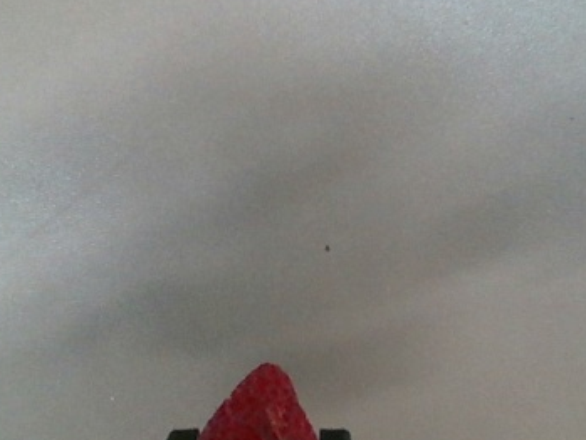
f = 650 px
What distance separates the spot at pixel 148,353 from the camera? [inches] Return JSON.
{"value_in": 10.7}

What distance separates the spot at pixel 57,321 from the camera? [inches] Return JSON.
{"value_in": 10.8}

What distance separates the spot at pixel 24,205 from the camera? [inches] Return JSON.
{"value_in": 10.3}

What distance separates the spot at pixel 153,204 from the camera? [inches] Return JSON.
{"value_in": 10.0}

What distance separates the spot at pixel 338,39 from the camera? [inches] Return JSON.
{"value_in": 8.9}

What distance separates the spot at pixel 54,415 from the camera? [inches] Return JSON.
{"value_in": 11.3}

